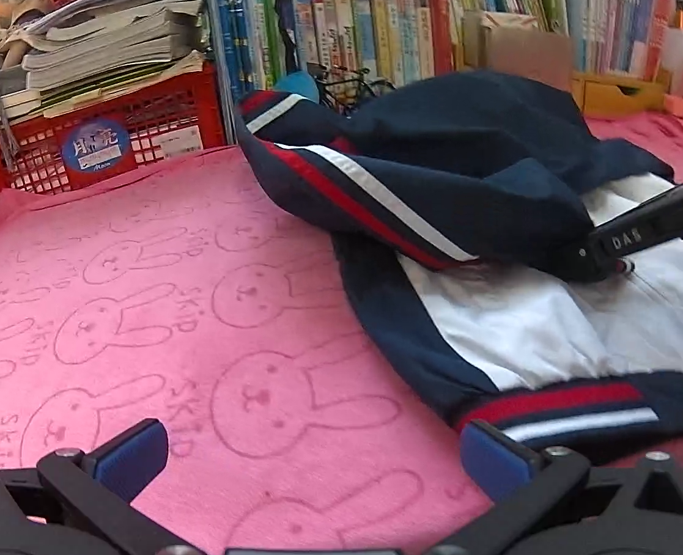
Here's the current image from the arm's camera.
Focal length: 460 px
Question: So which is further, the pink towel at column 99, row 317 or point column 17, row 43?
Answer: point column 17, row 43

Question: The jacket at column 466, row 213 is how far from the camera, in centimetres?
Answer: 27.0 cm

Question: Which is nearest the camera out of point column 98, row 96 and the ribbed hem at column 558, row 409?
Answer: the ribbed hem at column 558, row 409

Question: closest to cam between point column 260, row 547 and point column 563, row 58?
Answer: point column 260, row 547

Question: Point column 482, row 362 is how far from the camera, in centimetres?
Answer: 22.9 cm

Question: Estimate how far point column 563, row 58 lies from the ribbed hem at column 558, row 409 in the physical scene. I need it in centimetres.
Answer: 62.8 cm

